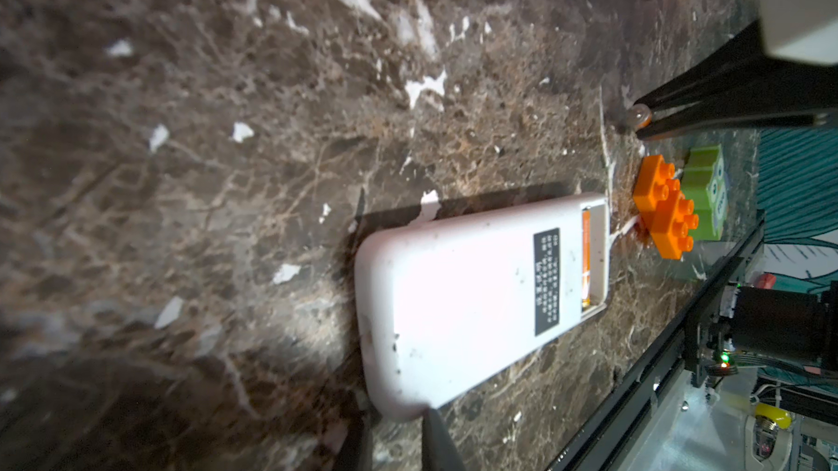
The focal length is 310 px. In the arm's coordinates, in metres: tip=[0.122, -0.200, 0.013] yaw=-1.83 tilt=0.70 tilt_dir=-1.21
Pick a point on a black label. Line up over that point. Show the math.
Black label: pixel (547, 240)
Where the gripper would land: (375, 414)
Offset right in the picture ≈ 0.065 m
Offset up in the picture ≈ 0.050 m
Picture right, in the arm's axes = (cos(yaw), sin(yaw)) = (cos(-1.83), sin(-1.83)) = (-0.256, -0.967)
Picture up, in the arm's axes = (-sin(yaw), cos(yaw)) = (0.967, -0.256)
Move = offset right × picture right + offset up × picture up = 0.065 × (-0.256, -0.967) + 0.050 × (0.967, -0.256) = (0.032, -0.076) m
Target = tip + move = (0.122, -0.200) + (0.032, -0.076) = (0.154, -0.276) m
Length of the move = √(0.032² + (-0.076)²) = 0.082 m
Lined up to begin with (within 0.02 m)? 0.082 ≥ 0.02, so no
